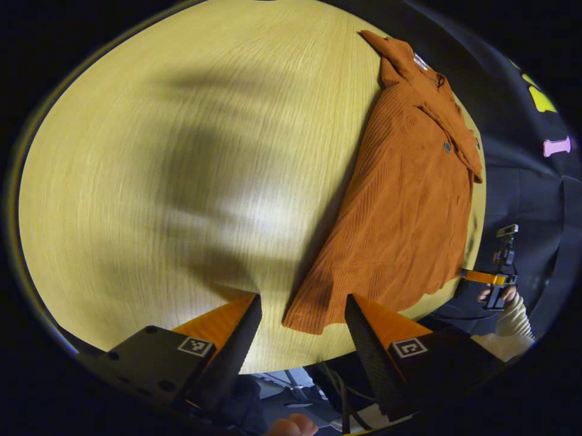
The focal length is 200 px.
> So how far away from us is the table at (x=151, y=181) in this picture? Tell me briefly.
Around 0.113 m.
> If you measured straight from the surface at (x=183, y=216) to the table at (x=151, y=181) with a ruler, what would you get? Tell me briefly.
I'd say 0.040 m.
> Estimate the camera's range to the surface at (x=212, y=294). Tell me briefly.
The camera is 0.140 m from the surface at (x=212, y=294).
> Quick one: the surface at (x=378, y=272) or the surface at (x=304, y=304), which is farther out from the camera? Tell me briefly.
It's the surface at (x=378, y=272).
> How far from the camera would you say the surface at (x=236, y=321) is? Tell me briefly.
0.097 m from the camera.
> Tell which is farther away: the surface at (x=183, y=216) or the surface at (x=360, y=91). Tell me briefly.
The surface at (x=360, y=91) lies farther out.
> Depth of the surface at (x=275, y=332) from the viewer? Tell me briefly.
The depth is 0.166 m.
